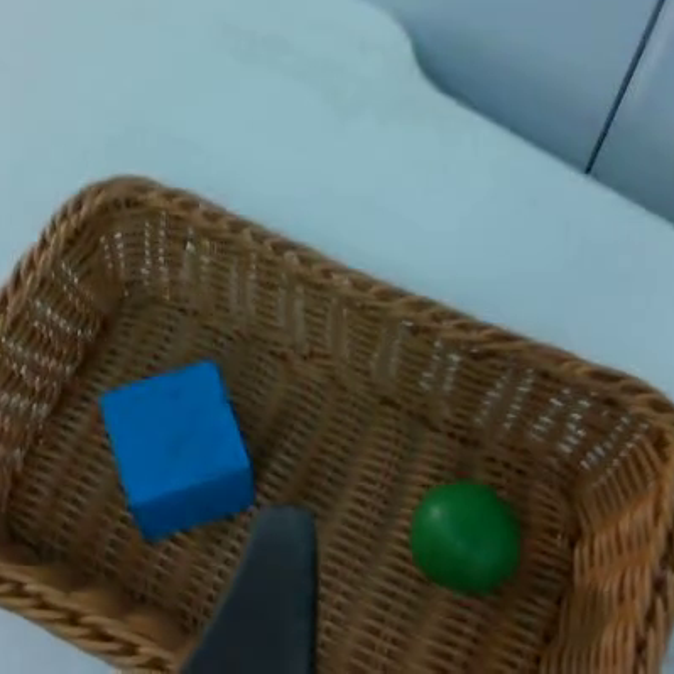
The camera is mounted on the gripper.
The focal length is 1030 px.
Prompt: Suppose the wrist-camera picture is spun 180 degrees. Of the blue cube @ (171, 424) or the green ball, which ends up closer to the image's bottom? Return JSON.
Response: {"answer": "the blue cube"}

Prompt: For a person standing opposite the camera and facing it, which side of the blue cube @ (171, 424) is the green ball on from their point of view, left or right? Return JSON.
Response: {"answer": "left"}

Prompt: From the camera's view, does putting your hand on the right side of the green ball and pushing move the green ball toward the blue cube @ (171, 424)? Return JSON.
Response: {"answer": "yes"}

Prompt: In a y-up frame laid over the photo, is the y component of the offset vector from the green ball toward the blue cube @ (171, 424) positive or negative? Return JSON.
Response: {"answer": "positive"}

